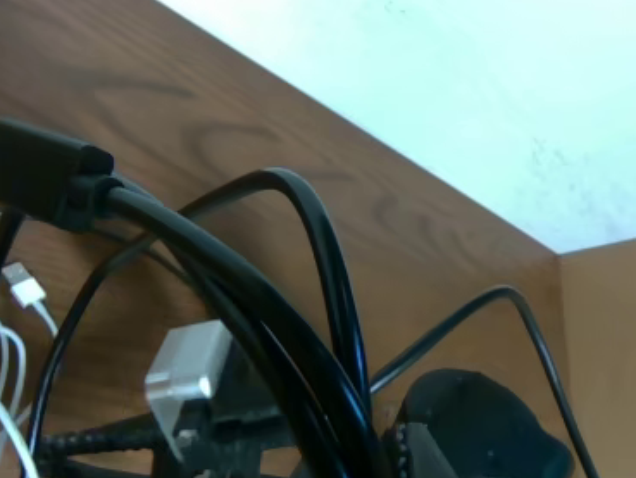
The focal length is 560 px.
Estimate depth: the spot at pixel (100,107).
416mm.
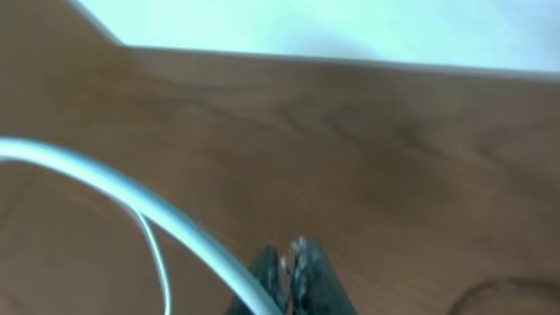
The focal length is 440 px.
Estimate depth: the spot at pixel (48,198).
846mm.
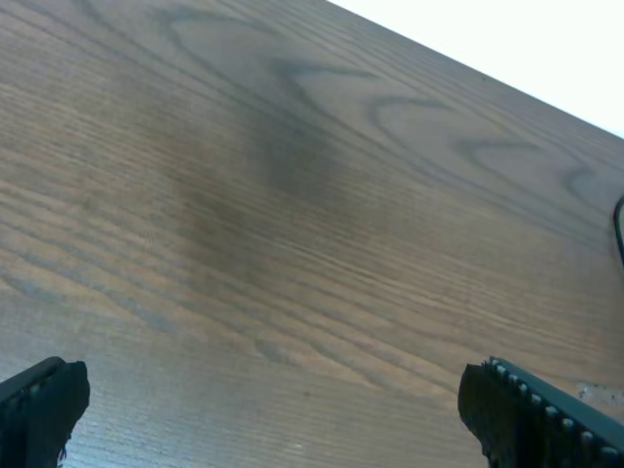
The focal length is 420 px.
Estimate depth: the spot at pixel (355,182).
380mm.
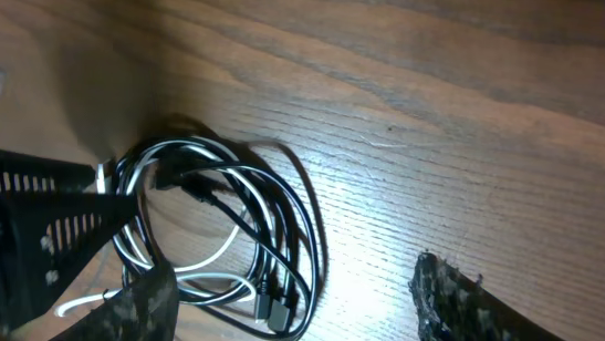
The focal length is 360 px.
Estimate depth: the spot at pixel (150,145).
232mm.
